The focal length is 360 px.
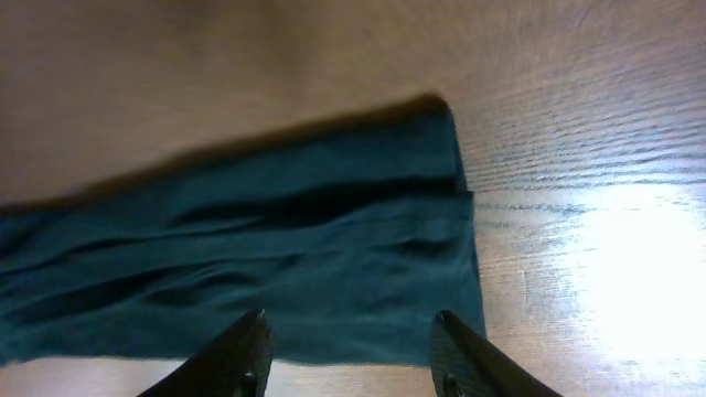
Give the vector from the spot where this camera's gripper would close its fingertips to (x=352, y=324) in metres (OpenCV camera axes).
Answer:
(0.002, 0.046, 0.134)

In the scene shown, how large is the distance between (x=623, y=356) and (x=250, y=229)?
220 mm

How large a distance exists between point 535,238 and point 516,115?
6.5 centimetres

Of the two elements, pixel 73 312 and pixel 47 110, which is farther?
pixel 73 312

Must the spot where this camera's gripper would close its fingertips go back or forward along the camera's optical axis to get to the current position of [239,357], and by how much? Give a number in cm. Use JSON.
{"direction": "back", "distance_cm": 2.4}

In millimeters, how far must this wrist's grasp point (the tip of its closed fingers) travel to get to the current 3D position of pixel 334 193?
99

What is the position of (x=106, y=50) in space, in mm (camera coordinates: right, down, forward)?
(-131, -79, 190)

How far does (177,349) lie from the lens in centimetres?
28.5

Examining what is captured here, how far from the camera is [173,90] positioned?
0.192 metres

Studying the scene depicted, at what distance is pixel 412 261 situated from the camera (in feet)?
0.637

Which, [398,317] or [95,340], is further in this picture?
[95,340]

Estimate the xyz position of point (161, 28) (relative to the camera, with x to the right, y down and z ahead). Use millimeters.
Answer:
(-94, -85, 178)

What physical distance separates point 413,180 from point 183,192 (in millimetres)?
136

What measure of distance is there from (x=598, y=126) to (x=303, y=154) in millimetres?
134

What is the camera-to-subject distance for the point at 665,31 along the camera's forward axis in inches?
5.23

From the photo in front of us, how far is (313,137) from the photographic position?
0.603ft

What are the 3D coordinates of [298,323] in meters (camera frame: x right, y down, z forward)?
(-0.034, 0.084, 0.239)

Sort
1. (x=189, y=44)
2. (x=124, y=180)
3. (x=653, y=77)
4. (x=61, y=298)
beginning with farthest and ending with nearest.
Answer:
1. (x=61, y=298)
2. (x=124, y=180)
3. (x=189, y=44)
4. (x=653, y=77)

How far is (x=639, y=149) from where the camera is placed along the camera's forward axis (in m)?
0.152

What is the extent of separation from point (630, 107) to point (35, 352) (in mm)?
485

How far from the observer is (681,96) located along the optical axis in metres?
0.140

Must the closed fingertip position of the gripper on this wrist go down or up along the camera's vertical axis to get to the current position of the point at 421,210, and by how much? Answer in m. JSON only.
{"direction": "up", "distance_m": 0.029}

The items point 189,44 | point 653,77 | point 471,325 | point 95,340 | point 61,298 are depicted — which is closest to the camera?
point 653,77

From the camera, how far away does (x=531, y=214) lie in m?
0.175

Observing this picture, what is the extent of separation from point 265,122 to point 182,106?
0.160 feet

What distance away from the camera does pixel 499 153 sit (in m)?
0.166

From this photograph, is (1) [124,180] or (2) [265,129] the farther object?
(1) [124,180]
